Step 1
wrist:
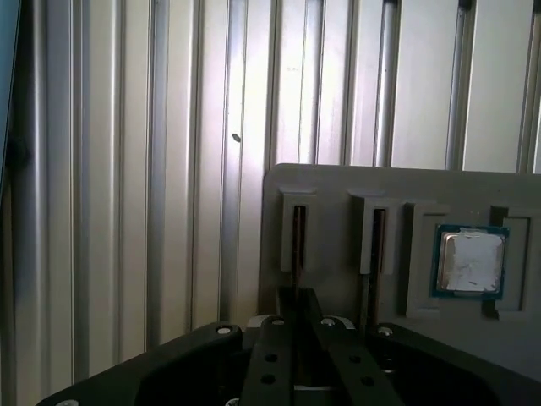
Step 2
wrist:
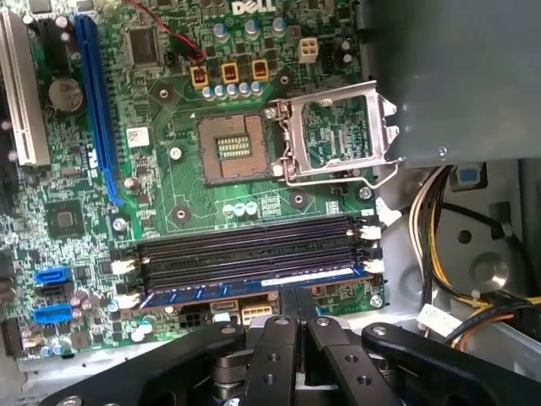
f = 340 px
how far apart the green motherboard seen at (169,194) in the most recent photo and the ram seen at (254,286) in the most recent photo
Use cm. 7.8 cm
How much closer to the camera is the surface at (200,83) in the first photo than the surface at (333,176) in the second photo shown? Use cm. 3.7 cm
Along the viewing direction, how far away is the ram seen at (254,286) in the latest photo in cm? 19.9 cm
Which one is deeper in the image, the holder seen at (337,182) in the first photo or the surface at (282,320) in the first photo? the holder seen at (337,182) in the first photo
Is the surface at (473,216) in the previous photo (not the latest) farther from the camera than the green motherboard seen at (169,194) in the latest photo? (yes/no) no
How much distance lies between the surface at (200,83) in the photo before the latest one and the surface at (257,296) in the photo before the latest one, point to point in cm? 11.7 cm
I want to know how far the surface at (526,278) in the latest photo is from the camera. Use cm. 23.1 cm
